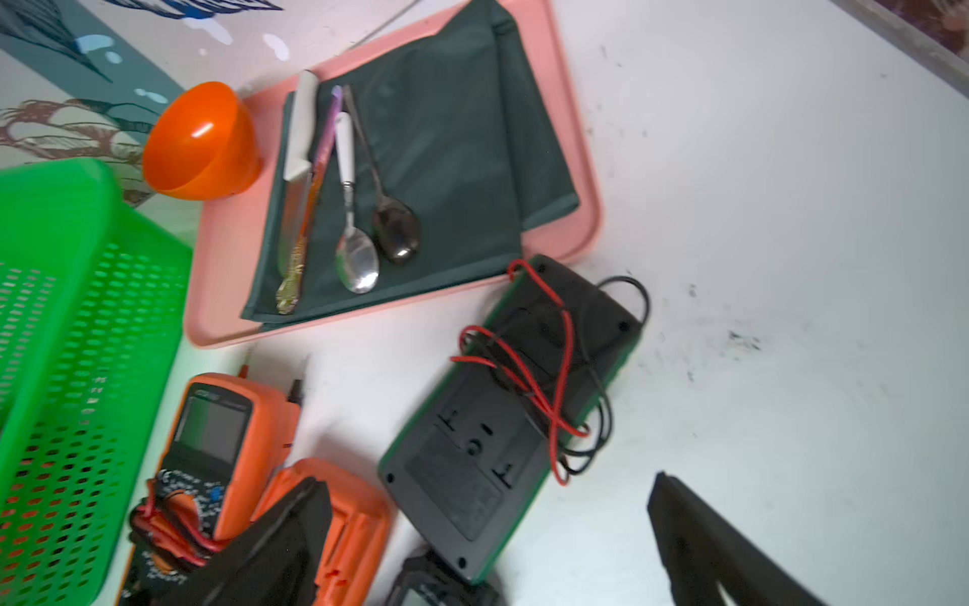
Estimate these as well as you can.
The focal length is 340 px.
(1) What is the distance that the fingertips are from the pink tray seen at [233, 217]?
Solution: About 15 inches
(2) remaining TCP advance to the green basket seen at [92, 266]?
Solution: About 6 inches
(3) From the wrist camera, does the green basket show up left or right of the gripper?
Solution: Left
